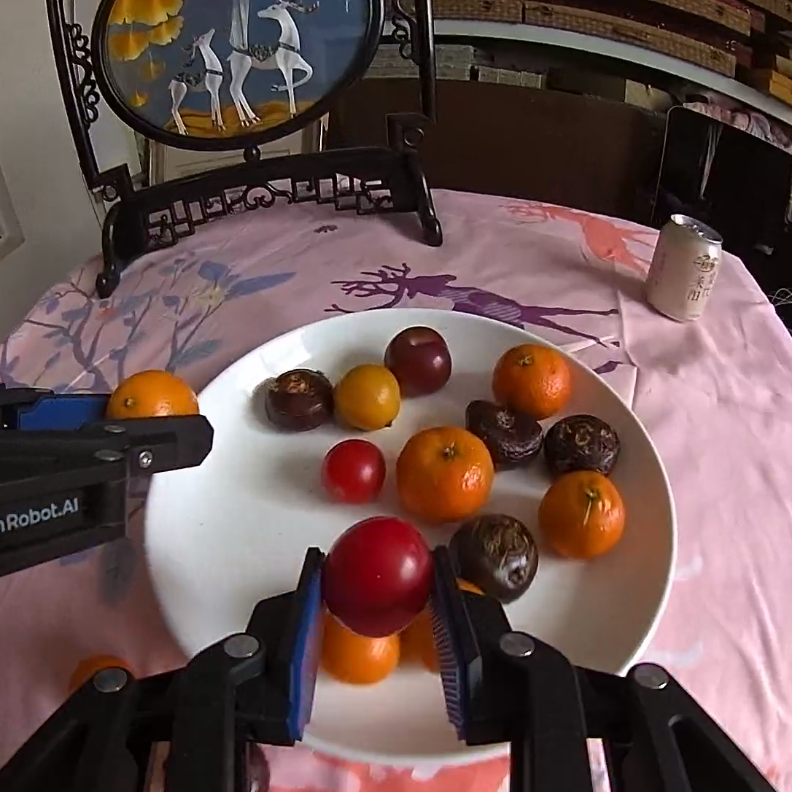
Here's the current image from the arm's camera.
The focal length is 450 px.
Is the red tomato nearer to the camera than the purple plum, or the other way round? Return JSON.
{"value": "red tomato"}
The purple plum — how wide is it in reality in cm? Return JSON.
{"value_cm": 3.5}
